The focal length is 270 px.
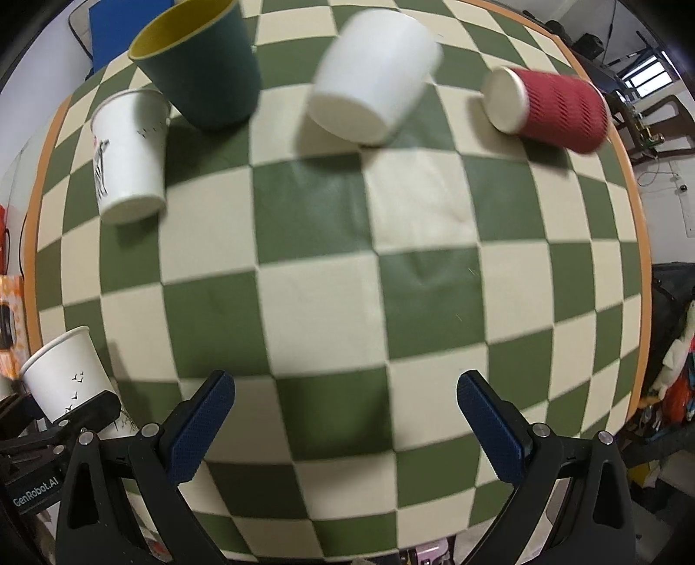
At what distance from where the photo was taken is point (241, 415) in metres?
0.181

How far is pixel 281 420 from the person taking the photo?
7.23 inches

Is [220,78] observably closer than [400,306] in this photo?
Yes

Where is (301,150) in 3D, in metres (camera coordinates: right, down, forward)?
(-0.033, -0.109, 0.182)

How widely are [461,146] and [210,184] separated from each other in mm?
209

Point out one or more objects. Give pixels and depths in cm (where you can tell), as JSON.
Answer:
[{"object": "taller printed paper cup", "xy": [126, 156]}, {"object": "plain white cup", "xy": [373, 78], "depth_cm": 12.6}, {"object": "red ribbed cup", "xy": [551, 108]}]

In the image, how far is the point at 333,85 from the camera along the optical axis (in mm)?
129

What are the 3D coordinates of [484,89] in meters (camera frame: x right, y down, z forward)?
(0.136, -0.198, 0.177)

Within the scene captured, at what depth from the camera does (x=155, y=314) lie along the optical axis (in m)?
0.171

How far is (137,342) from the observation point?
16.9 cm

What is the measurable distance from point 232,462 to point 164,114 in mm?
294

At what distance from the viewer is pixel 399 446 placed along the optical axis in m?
0.194

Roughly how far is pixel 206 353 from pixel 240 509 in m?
0.163

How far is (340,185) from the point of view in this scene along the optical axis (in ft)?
0.609

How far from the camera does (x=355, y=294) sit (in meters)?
0.187

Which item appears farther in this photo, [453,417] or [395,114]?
[453,417]

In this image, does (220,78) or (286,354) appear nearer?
(220,78)

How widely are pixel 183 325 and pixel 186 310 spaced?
0.49 inches
